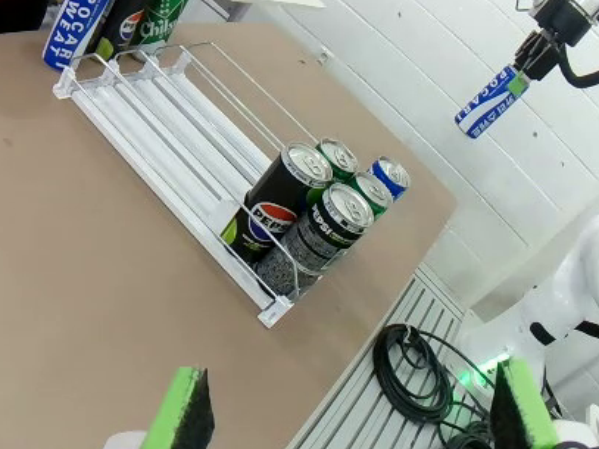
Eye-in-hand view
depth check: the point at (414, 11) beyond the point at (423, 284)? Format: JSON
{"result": true}
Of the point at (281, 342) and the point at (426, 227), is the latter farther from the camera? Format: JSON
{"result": true}
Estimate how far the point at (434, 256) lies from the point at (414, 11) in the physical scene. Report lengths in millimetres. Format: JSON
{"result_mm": 995}
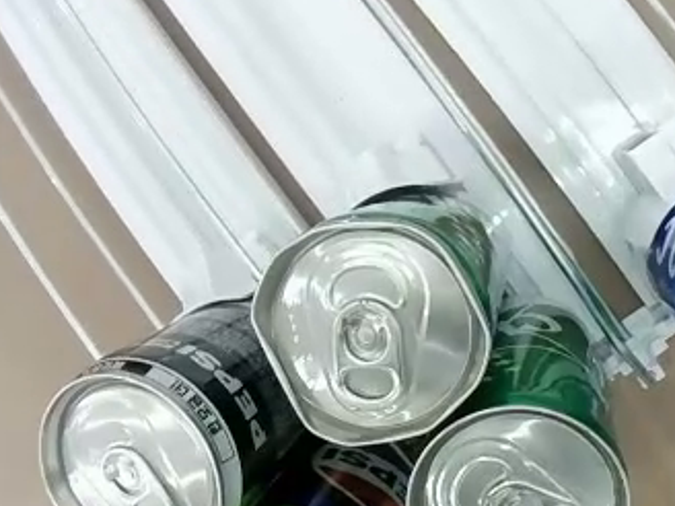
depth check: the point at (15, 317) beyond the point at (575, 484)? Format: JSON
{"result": true}
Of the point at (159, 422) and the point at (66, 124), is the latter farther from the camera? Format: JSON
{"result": true}
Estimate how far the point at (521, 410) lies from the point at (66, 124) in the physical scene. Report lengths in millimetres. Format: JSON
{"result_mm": 255}
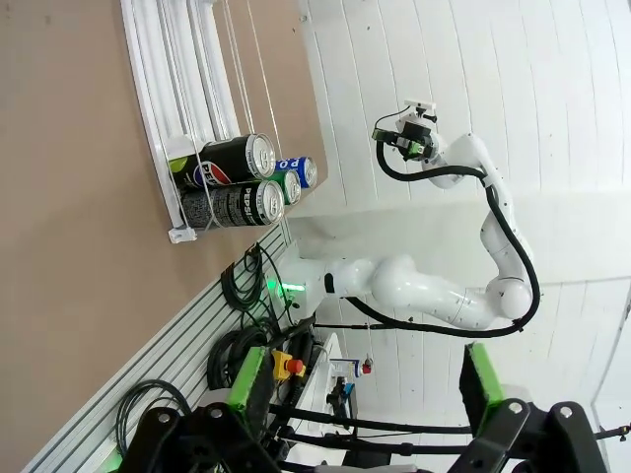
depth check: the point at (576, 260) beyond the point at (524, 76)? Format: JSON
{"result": true}
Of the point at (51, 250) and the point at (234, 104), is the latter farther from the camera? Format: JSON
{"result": true}
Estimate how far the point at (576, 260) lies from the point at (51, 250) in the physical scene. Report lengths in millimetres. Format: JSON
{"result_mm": 2292}
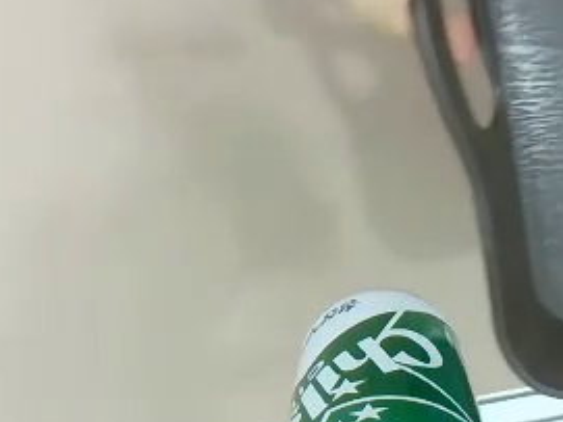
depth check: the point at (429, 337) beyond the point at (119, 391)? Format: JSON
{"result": false}
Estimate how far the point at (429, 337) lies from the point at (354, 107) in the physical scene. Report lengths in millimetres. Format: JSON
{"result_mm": 287}
